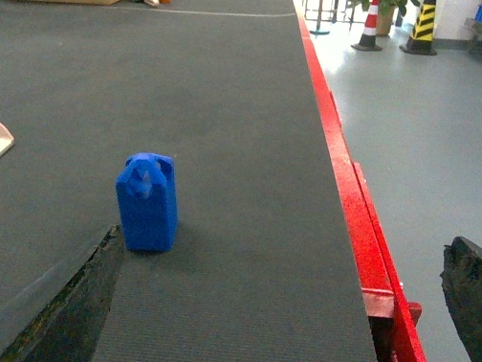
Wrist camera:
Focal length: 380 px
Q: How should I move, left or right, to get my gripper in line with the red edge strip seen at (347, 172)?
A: For the red edge strip seen at (347, 172), it's right.
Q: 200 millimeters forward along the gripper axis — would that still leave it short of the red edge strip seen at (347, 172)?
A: Yep.
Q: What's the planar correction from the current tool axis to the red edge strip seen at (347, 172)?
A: The in-plane displacement from the gripper axis to the red edge strip seen at (347, 172) amounts to 130 millimeters right and 230 millimeters down.
